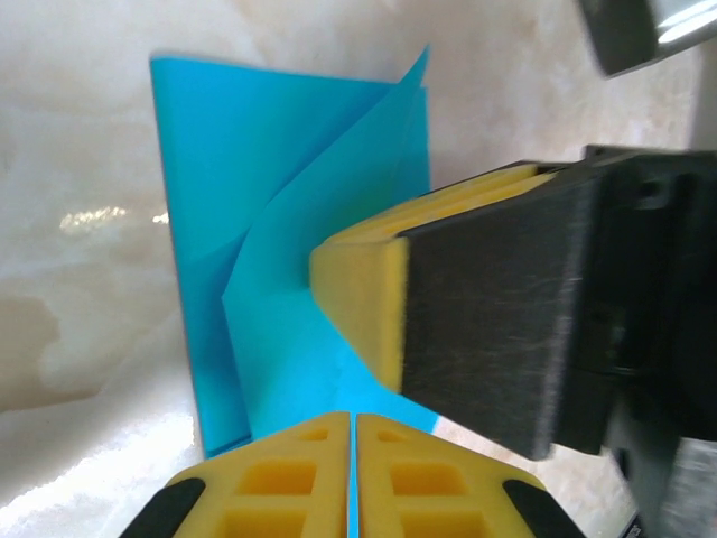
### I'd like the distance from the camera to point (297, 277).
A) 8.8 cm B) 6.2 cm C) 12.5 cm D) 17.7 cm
C)

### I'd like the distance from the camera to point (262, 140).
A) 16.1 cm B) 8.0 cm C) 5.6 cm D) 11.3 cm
D)

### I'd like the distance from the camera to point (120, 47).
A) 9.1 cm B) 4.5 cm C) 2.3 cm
A)

